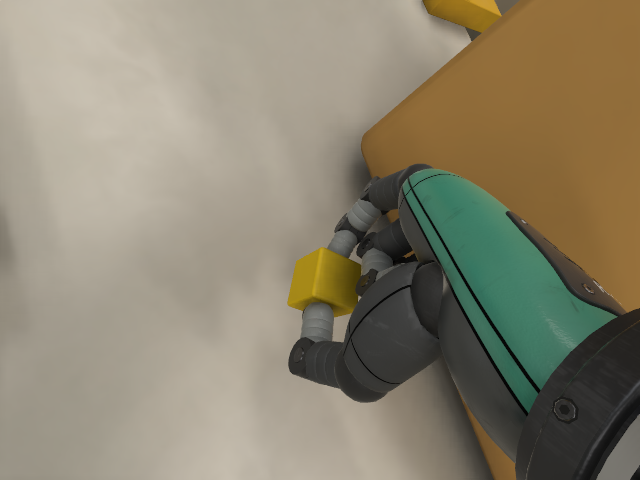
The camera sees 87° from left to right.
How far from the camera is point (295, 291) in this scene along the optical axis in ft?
0.590

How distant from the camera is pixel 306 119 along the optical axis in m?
0.309

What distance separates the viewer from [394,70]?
422 mm

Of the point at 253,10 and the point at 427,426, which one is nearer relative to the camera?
the point at 427,426

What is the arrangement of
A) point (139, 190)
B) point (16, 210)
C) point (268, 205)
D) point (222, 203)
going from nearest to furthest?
point (16, 210), point (139, 190), point (222, 203), point (268, 205)

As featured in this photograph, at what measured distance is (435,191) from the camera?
0.114 m

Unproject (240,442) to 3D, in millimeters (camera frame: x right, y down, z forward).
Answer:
(-46, 117, 196)

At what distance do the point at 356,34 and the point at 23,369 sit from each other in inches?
16.83

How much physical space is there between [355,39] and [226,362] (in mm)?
375

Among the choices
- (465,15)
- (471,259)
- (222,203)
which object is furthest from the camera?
(465,15)

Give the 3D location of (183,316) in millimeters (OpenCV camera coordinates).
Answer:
(-80, 45, 200)

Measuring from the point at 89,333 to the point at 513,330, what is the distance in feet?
0.625

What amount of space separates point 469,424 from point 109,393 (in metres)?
0.286

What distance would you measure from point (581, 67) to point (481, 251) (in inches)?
6.19

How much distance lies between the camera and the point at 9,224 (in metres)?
0.169

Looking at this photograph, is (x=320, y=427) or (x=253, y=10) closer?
(x=320, y=427)

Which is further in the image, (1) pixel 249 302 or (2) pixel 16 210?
(1) pixel 249 302

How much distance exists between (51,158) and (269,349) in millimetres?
168

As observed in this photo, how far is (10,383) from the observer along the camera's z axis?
0.152m

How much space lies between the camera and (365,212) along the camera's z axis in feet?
0.605

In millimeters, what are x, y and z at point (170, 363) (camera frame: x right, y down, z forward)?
(-83, 69, 189)

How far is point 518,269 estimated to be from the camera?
0.080 m

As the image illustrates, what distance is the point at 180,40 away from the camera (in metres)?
0.260
